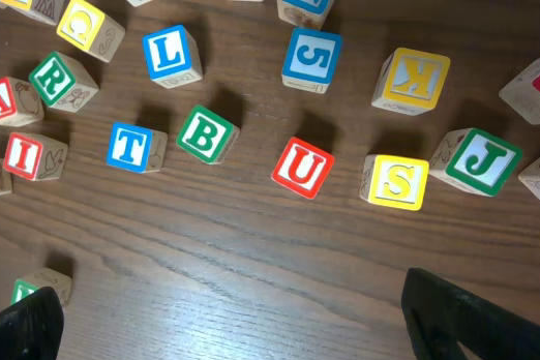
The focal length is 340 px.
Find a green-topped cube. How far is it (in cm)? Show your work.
Pixel: (207, 136)
Endpoints: (185, 123), (229, 149)
Size in the image = sqrt((229 - 185)^2 + (149 - 123)^2) = 51 px
Actual size ≈ 3.3 cm
Depth = focal length * actual size / size in the image = 340 * 3.3 / 51 = 22.0 cm
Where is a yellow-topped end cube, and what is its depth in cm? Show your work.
Pixel: (395, 175)
Endpoints: (390, 206), (398, 157)
Size in the image = sqrt((398 - 390)^2 + (206 - 157)^2) = 50 px
Actual size ≈ 2.9 cm
Depth = focal length * actual size / size in the image = 340 * 2.9 / 50 = 19.7 cm
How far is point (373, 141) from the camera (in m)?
0.226
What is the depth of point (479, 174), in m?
0.188
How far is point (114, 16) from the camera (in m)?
0.259
